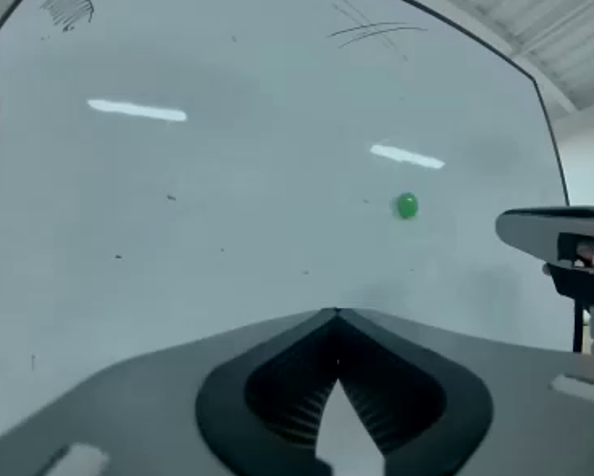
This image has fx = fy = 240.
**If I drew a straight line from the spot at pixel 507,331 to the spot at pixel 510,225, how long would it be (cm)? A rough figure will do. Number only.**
28

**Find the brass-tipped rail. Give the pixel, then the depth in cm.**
Not in this picture.

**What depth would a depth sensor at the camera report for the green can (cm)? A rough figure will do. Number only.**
No green can in this image.

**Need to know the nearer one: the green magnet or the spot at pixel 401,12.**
green magnet

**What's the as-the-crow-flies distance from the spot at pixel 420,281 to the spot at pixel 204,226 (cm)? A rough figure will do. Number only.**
24

